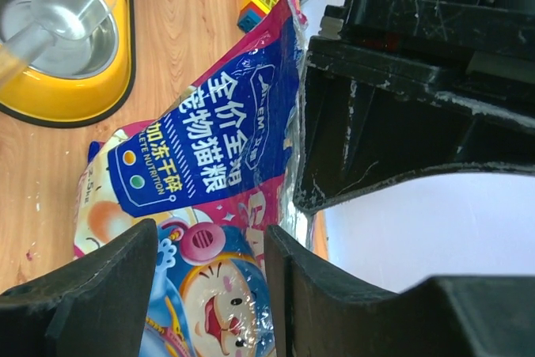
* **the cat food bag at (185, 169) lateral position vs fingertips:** left by 2 centimetres
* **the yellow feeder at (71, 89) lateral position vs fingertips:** left by 16 centimetres
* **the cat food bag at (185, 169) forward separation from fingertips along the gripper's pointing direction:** 9 centimetres
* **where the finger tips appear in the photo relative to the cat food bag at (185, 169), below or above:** below
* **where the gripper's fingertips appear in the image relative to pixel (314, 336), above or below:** above
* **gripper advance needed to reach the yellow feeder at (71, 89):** 24 centimetres
